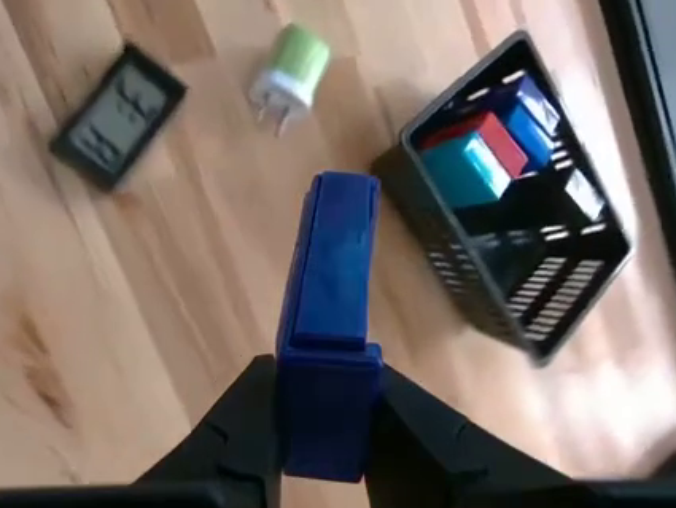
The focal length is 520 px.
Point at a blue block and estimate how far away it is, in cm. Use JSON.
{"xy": [328, 360], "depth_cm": 8.4}
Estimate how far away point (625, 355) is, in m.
0.404
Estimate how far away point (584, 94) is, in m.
0.389
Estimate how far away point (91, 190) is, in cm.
24.0
